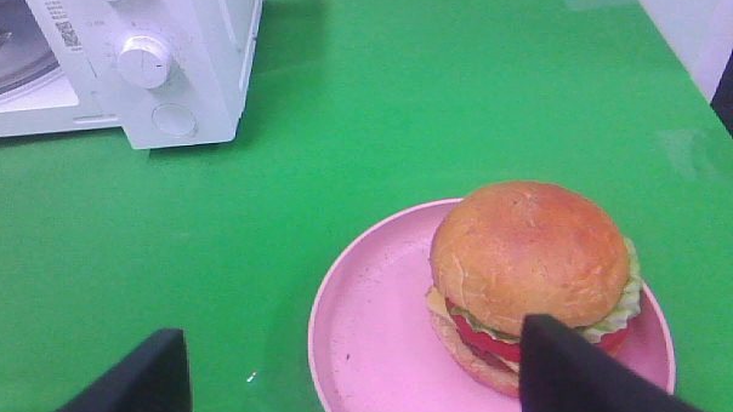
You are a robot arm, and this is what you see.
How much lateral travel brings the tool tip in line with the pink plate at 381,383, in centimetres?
2.7 centimeters to the right to line up with the pink plate at 381,383.

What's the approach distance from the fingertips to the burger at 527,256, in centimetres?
19.4 centimeters from the fingertips.

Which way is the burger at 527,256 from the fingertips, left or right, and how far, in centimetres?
Best guess: 10.2 centimeters to the right.

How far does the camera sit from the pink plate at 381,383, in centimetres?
The depth is 38.1 centimeters.

